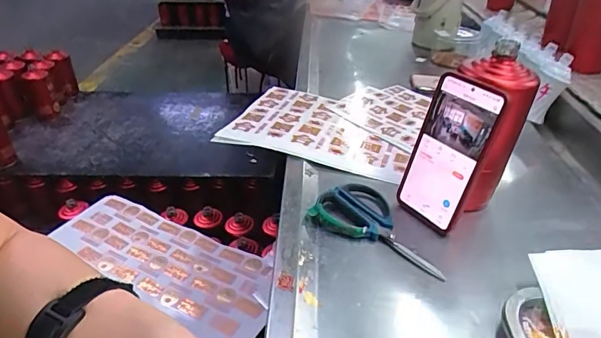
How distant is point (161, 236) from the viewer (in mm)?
1051

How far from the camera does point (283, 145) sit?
607mm

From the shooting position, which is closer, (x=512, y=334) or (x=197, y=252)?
(x=512, y=334)

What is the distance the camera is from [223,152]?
4.425 ft

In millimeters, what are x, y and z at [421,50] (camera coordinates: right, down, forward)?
(310, -302, 1093)

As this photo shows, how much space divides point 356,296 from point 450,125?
0.211m

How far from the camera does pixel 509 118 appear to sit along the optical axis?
0.443 meters

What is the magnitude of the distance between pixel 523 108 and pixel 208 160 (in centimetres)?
104.3

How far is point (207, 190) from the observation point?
126.1 cm

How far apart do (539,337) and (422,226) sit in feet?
0.531

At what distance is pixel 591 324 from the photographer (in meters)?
0.377

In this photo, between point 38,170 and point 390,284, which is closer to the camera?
point 390,284

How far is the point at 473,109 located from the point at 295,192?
22.7 centimetres

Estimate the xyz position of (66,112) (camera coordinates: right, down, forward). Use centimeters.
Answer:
(-88.9, -21.6, 162.5)

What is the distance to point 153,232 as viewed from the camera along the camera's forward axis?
1059mm

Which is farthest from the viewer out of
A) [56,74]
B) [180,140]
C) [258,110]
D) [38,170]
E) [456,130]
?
[56,74]

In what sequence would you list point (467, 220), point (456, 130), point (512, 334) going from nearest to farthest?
point (512, 334)
point (456, 130)
point (467, 220)

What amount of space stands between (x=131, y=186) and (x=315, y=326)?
104.0 centimetres

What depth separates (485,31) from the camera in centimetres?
105.3

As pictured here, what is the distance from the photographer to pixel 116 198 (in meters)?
1.150

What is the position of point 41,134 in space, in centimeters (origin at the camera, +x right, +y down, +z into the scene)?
(-87.4, -11.7, 144.3)

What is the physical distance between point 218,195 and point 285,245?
835 mm

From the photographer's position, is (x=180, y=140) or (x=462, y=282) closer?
(x=462, y=282)
